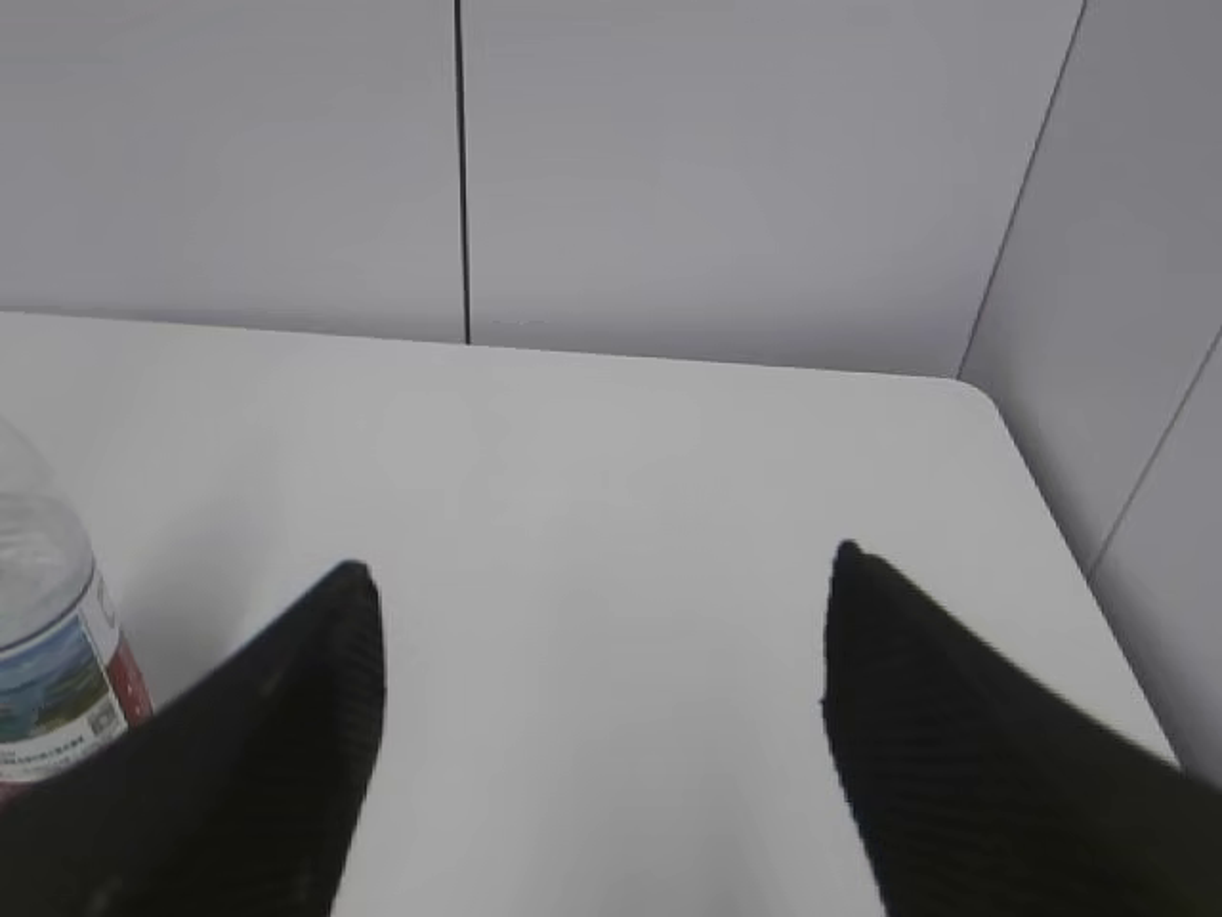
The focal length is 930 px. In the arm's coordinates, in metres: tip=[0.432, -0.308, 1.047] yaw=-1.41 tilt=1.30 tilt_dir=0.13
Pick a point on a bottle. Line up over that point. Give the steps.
Bottle: at (56, 660)
Spot straight below the gripper: below the image
Error right in the image ~ -0.165 m
Error up in the image ~ 0.123 m
Image right, in the arm's axes = (cos(yaw), sin(yaw)) = (cos(-1.41), sin(-1.41)) = (0.160, -0.987)
Image up, in the arm's axes = (-sin(yaw), cos(yaw)) = (0.987, 0.160)
Move = error right * image right + error up * image up = -0.165 * (0.160, -0.987) + 0.123 * (0.987, 0.160) = (0.095, 0.183) m
New position = tip + move = (0.432, -0.308) + (0.095, 0.183) = (0.527, -0.125) m
Length of the move = sqrt(0.095**2 + 0.183**2) = 0.206 m
Already lined up (within 0.02 m)? 0.206 >= 0.02, so no
